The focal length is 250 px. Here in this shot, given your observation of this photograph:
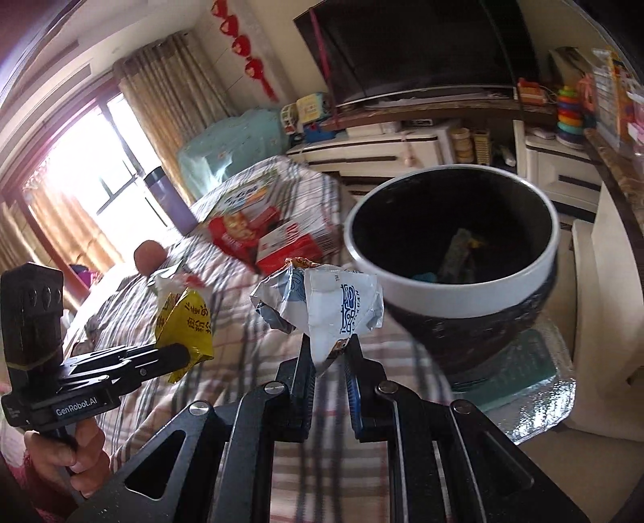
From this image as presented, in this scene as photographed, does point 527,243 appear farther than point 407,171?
No

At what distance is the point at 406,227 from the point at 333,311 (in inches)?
8.94

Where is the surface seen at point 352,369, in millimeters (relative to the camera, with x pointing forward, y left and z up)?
(87, -9, -35)

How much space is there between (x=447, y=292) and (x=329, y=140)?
151.4 cm

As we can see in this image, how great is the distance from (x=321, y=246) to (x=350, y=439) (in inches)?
7.16

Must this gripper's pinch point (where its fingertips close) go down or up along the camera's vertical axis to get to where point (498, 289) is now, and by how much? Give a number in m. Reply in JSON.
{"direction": "up", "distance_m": 0.028}

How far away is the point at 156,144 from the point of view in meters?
1.697

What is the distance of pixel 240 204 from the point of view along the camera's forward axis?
453 mm

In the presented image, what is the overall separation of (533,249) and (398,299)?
0.554ft

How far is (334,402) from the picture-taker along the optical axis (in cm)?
14.5

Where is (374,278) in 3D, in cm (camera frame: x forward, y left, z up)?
(11.6, -2.3, -0.2)

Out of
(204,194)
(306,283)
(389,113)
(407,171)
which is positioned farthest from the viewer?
(204,194)

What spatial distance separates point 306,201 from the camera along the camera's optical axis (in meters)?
0.373

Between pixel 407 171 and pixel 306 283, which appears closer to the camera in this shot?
pixel 306 283

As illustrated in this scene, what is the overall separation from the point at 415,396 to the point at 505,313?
117mm

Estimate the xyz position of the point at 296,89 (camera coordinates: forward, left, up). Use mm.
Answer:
(1583, 250, 1502)

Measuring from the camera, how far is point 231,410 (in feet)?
0.220

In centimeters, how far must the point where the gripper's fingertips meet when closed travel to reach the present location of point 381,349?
4.9

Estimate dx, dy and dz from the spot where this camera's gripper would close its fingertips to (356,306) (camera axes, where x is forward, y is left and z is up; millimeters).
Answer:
(-22, -12, 23)

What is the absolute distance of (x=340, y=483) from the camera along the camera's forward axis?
10.6 cm

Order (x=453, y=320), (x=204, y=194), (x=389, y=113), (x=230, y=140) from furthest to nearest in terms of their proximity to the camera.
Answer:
1. (x=204, y=194)
2. (x=230, y=140)
3. (x=389, y=113)
4. (x=453, y=320)

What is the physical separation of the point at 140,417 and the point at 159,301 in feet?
0.488

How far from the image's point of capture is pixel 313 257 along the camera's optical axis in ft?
0.856

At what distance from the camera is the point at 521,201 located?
19.6 cm

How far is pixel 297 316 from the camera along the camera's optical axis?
104 millimetres

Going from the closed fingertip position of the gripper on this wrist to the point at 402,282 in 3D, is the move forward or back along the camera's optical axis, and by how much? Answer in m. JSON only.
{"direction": "forward", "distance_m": 0.026}
